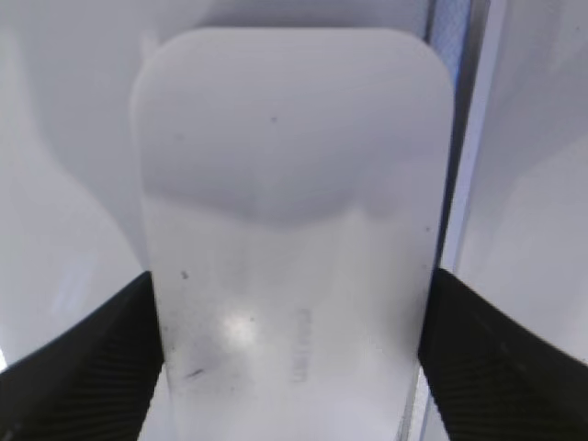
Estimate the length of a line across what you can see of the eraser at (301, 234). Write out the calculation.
Actual size ≈ 6.4 cm
Endpoints: (146, 234), (436, 234)
Size in pixels = 436 − 146 = 290 px
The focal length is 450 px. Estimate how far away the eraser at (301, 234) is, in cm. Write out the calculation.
Distance = focal length × actual size ÷ size in pixels = 450 × 6.4 ÷ 290 = 9.9 cm
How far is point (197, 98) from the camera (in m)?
0.085
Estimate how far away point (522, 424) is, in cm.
6.9
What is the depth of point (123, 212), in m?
0.128
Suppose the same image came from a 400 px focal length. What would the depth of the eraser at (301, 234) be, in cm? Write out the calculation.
Distance = focal length × actual size ÷ size in pixels = 400 × 6.4 ÷ 290 = 8.8 cm
